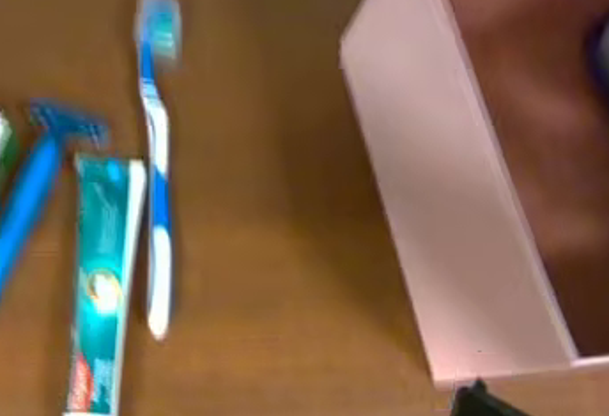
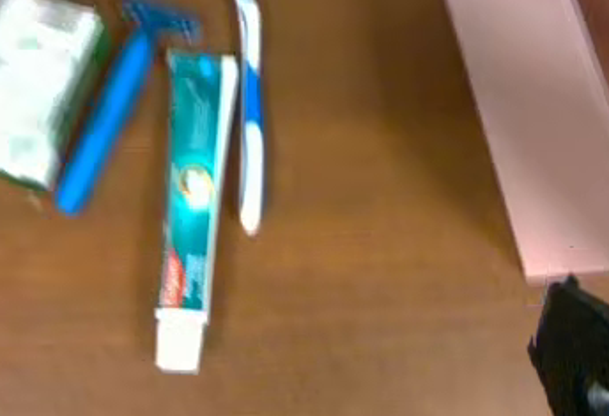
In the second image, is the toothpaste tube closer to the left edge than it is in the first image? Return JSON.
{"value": "no"}
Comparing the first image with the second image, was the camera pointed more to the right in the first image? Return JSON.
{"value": "yes"}
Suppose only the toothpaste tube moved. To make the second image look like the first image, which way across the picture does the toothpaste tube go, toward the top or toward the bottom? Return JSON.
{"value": "toward the bottom"}
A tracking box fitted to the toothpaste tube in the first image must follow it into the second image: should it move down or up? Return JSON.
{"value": "up"}
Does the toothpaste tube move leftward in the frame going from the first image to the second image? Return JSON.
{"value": "no"}
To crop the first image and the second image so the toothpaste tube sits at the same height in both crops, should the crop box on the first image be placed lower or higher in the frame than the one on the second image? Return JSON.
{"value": "lower"}
